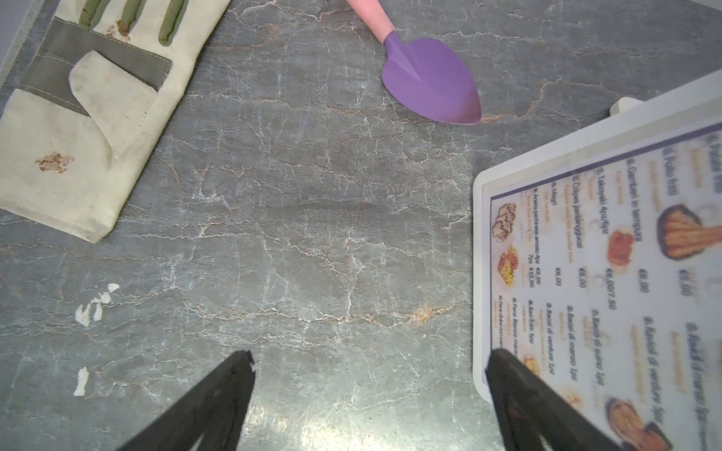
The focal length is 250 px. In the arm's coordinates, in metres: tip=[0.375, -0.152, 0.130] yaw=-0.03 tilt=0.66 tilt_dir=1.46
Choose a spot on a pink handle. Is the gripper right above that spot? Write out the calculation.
Pink handle: at (374, 22)
Spot straight below the gripper: (355, 314)
Error right in the picture ≈ 0.016 m
Error up in the picture ≈ 0.245 m
Picture right, in the arm's axes = (cos(yaw), sin(yaw)) = (cos(-0.03), sin(-0.03)) = (1.000, -0.030)
Picture up, in the arm's axes = (-sin(yaw), cos(yaw)) = (0.030, 1.000)
Move = error right × picture right + error up × picture up = 0.016 × (1.000, -0.030) + 0.245 × (0.030, 1.000) = (0.023, 0.245) m
Target = tip + move = (0.375, -0.152) + (0.023, 0.245) = (0.398, 0.093) m
Distance to move = √(0.023² + 0.245²) = 0.246 m
Lined up (within 0.02 m)? 0.246 ≥ 0.02, so no
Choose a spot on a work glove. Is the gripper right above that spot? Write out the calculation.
Work glove: at (99, 93)
Spot straight below the gripper: (355, 314)
Error right in the picture ≈ -0.225 m
Error up in the picture ≈ 0.177 m
Picture right, in the arm's axes = (cos(yaw), sin(yaw)) = (cos(-0.03), sin(-0.03)) = (1.000, -0.030)
Picture up, in the arm's axes = (-sin(yaw), cos(yaw)) = (0.030, 1.000)
Move = error right × picture right + error up × picture up = -0.225 × (1.000, -0.030) + 0.177 × (0.030, 1.000) = (-0.220, 0.184) m
Target = tip + move = (0.375, -0.152) + (-0.220, 0.184) = (0.155, 0.032) m
Distance to move = √((-0.220)² + 0.184²) = 0.287 m
Lined up (within 0.02 m)? 0.287 ≥ 0.02, so no
